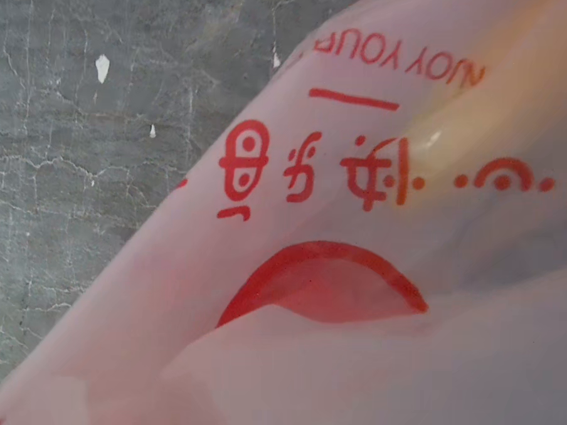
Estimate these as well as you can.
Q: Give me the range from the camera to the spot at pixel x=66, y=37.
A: The distance between the lens and the spot at pixel x=66, y=37 is 6.6 inches.
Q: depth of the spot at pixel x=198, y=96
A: The camera sees the spot at pixel x=198, y=96 at a depth of 6.4 inches.
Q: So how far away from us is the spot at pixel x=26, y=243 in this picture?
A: The spot at pixel x=26, y=243 sits 6.5 inches from the camera.
